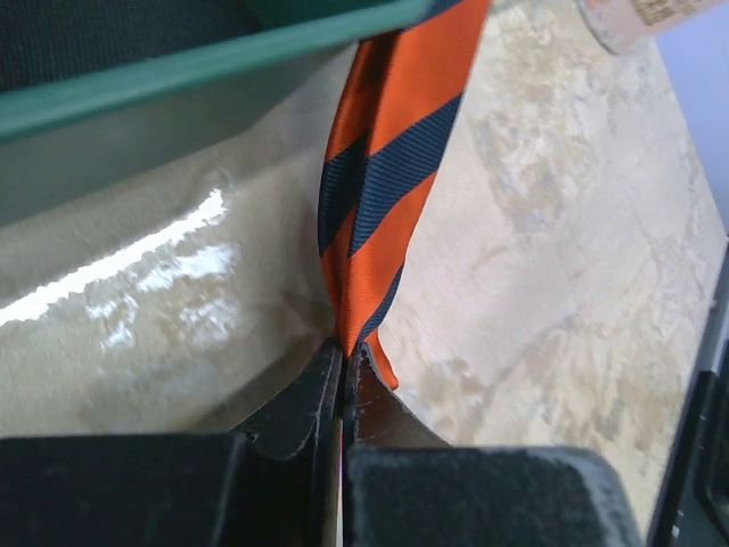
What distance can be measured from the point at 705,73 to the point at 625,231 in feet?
1.01

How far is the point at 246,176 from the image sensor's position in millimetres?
159

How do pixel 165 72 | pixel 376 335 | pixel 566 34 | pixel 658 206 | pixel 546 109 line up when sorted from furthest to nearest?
pixel 658 206, pixel 566 34, pixel 546 109, pixel 376 335, pixel 165 72

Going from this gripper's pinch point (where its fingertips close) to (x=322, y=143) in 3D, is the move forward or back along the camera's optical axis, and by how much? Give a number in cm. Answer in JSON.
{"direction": "forward", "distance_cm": 3.4}

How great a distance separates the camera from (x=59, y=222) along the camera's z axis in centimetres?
12.2

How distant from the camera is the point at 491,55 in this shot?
27.1cm

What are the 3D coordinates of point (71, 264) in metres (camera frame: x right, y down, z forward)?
(-0.084, -0.003, 0.123)

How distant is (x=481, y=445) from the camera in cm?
20.7

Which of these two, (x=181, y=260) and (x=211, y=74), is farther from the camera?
(x=181, y=260)

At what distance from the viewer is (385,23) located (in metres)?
0.09

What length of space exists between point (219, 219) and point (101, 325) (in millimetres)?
49

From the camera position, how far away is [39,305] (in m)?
0.12

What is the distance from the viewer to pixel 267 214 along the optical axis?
0.532 feet

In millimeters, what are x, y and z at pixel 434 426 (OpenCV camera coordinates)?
(28, 66, 196)

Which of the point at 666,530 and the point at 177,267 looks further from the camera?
the point at 666,530

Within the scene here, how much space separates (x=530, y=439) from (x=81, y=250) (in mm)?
222

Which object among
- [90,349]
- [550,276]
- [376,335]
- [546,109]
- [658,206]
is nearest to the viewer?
[90,349]

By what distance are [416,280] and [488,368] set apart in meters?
0.06

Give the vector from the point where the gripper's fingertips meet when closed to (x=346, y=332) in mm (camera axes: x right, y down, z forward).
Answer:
(1, -8, -19)

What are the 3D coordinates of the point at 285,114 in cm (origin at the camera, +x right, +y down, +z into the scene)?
(-3.4, -6.4, 17.3)

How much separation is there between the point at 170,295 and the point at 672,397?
39.5 centimetres

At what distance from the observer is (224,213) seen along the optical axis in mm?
152

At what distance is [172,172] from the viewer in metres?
0.14

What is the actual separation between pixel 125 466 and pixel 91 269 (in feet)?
0.37

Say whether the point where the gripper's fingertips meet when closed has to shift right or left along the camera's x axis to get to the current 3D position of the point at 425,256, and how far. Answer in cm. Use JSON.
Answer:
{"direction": "right", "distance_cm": 3.3}

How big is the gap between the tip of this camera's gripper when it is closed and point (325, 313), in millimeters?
27

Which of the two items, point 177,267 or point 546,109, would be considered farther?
point 546,109
